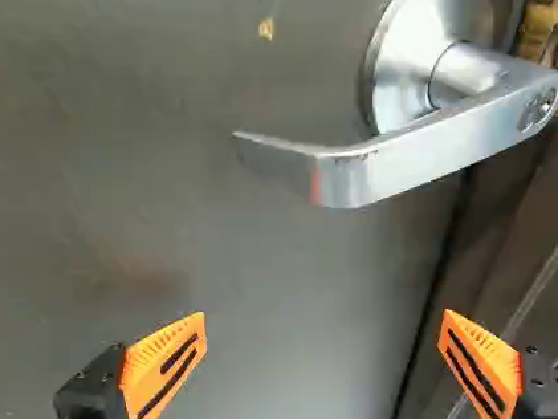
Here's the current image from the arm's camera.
From this vantage point, how far off is the point at (455,369)? Answer in m. -> 0.15
Now determine: the point at (487,389) or the point at (546,413), which is farther from the camera? -> point at (487,389)
Straight-line distance, the point at (479,359) to the point at (104,378)? Answer in m. -> 0.15
Work out how far the point at (108,374) is from the camera's viewpoint. Answer in m. -> 0.12
From where this photo was taken, how far away is the point at (479,359)? Answer in m. -> 0.12
What's the depth to the point at (104,378)? Answer in m. -> 0.11
